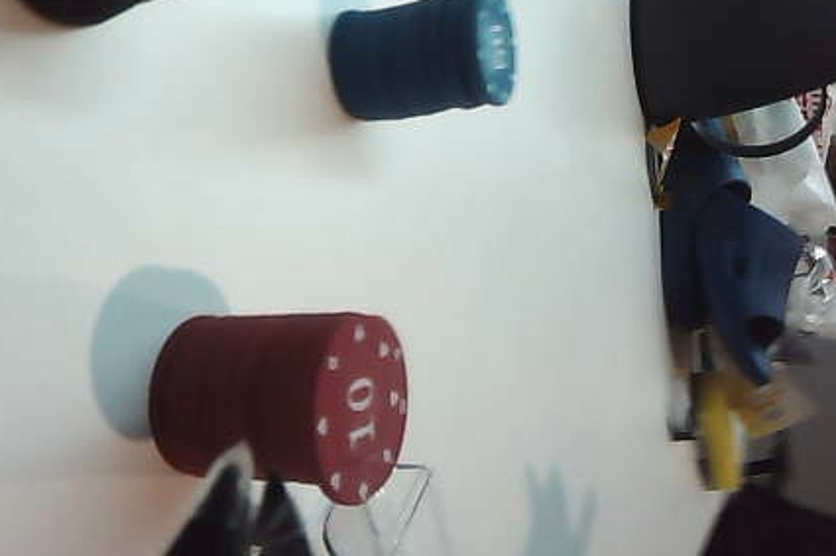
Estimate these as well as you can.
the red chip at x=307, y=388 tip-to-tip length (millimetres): 60
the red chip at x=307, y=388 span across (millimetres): 34
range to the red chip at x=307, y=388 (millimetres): 190
